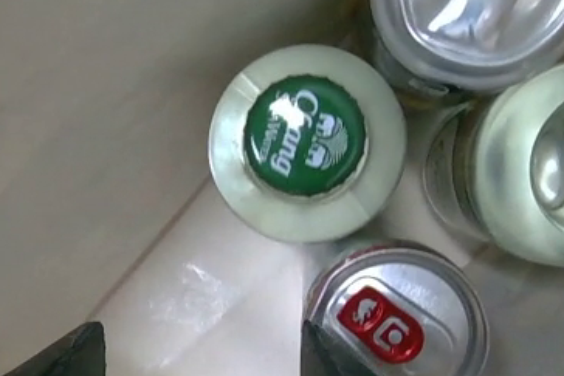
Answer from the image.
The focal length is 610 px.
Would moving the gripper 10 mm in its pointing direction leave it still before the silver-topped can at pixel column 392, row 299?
yes
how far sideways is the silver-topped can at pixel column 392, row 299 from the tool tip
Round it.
2 in to the right
